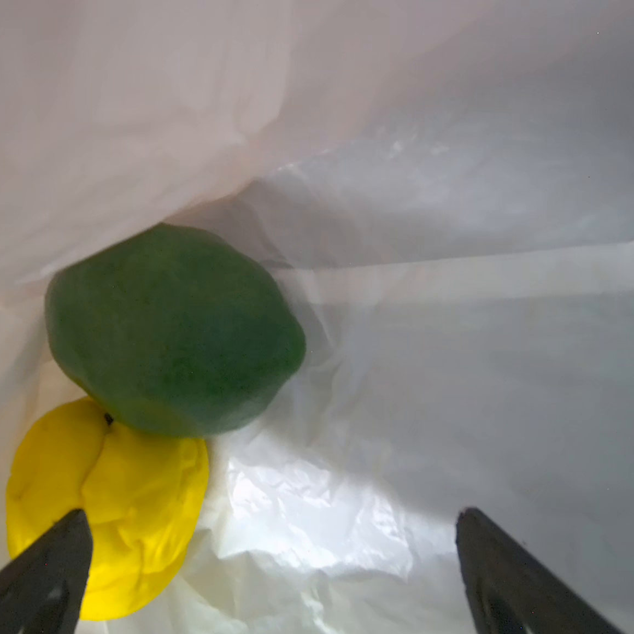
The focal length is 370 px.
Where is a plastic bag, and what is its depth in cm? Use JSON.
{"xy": [556, 367], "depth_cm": 11.2}
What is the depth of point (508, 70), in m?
0.12
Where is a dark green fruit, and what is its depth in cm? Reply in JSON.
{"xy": [177, 338], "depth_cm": 11.5}
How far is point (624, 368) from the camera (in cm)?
10.5
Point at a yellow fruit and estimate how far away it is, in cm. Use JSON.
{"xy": [111, 470], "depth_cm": 12.4}
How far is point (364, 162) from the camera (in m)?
0.13
